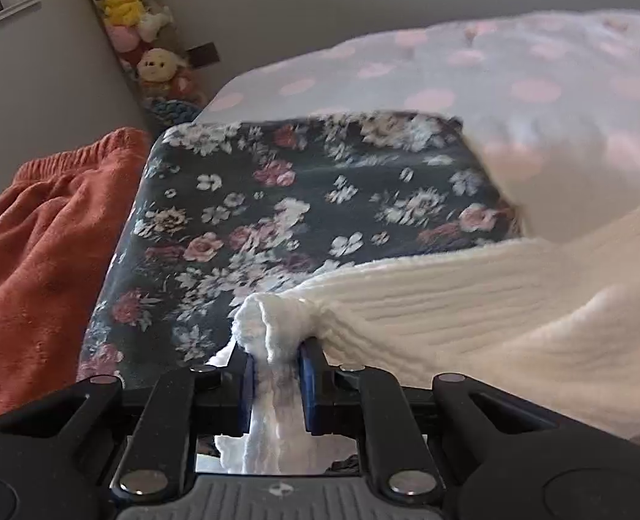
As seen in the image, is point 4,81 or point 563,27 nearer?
point 563,27

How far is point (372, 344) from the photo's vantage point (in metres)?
0.163

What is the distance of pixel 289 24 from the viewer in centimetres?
160.8

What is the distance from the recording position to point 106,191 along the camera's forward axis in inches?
13.00

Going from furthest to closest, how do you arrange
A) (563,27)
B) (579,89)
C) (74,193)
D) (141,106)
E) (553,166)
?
(141,106), (563,27), (579,89), (553,166), (74,193)

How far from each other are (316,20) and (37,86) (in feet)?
3.479

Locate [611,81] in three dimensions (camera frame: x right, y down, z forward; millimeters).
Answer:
(426, -247, 524)

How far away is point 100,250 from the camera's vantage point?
28.6cm

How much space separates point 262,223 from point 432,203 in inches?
3.73

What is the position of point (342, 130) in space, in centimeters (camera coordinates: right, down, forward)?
(1.6, -9.1, 31.4)

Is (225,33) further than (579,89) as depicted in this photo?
Yes

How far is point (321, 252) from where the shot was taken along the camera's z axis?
0.761 feet

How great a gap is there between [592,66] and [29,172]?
2.548 ft

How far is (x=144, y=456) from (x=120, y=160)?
350 mm

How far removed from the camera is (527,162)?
1.455 ft

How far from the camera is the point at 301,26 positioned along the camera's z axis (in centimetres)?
160.7

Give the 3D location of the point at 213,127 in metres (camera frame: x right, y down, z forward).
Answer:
(-0.077, -0.097, 0.320)

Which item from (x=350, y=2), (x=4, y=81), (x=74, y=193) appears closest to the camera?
(x=74, y=193)

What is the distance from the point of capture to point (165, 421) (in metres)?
0.077

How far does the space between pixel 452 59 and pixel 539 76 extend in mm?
166

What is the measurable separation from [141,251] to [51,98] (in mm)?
1465

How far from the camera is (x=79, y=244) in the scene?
0.287 metres

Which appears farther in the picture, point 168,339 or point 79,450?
point 168,339
